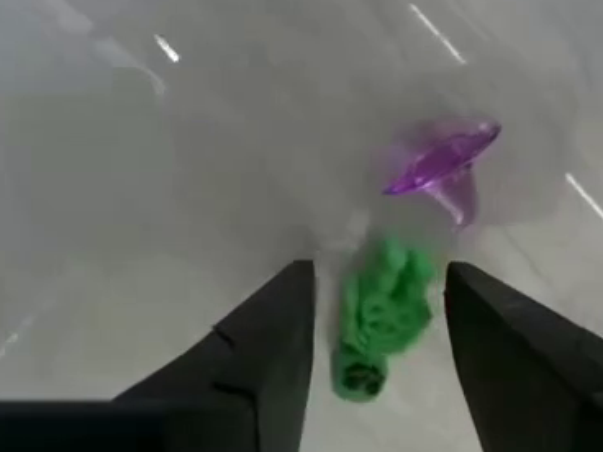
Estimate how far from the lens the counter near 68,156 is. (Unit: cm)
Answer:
Looks like 9.9 centimetres.
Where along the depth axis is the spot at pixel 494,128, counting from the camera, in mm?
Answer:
Estimated at 97 millimetres.
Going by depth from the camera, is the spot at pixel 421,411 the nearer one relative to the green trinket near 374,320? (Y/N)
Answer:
N
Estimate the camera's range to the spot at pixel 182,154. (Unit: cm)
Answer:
About 9.9 centimetres.
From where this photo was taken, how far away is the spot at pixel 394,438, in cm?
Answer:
About 12.8 centimetres from the camera.
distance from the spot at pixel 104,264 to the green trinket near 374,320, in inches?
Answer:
Straight line: 2.1 inches.
